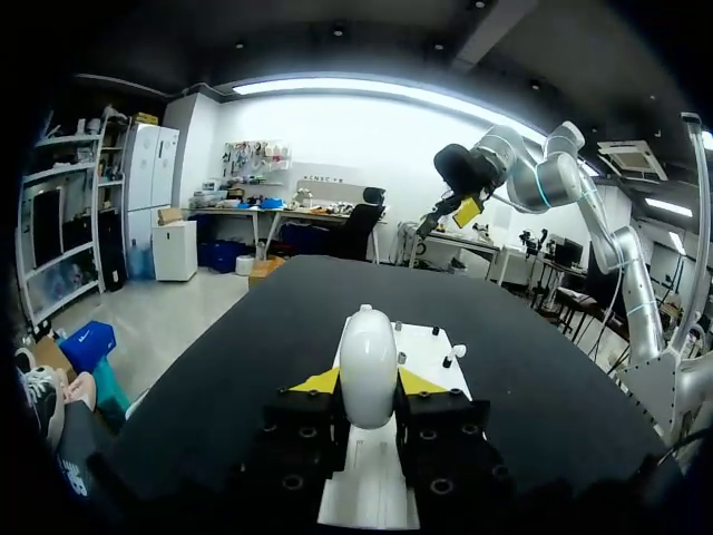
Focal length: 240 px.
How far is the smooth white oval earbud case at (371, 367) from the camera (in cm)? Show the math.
Actual size ≈ 2.6 cm
Endpoints: (340, 367), (397, 367)
Size in pixels = 397 - 340 = 57 px
Distance = focal length × actual size / size in pixels = 240 × 2.6 / 57 = 10.9 cm
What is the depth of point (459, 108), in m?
2.27
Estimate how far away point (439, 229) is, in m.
2.58
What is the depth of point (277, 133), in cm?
262.4
